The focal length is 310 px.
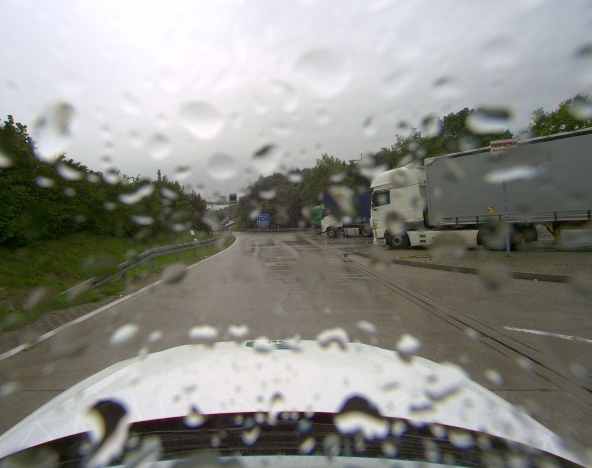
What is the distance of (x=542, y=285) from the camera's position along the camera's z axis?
23.1 feet

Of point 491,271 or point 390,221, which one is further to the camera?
point 390,221

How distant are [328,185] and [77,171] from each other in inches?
1430

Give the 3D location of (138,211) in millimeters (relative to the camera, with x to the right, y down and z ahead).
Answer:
(-8763, -1207, 16425)

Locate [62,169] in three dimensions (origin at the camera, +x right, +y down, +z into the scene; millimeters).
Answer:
(-8732, -2355, 10756)

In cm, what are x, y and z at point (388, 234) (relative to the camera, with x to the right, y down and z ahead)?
(438, -1, 1571)

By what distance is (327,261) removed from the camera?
12902 millimetres

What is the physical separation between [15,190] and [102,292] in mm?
4889

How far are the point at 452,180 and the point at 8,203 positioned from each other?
51.9ft

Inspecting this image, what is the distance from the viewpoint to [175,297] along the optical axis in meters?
6.47

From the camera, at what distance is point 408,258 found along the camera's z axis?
11384mm

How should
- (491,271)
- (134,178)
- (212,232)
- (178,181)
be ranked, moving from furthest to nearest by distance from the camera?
(212,232)
(178,181)
(134,178)
(491,271)

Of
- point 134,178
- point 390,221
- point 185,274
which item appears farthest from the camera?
point 134,178

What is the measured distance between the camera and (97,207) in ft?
43.5

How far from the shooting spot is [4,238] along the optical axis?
8589mm

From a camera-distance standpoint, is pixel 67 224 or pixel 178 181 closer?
pixel 67 224

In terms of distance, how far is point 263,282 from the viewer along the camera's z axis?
848 cm

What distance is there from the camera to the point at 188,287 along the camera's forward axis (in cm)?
755

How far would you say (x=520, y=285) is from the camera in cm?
705

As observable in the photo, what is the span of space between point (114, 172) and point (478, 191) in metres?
17.8

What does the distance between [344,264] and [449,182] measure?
583 centimetres

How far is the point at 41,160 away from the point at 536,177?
16081 mm
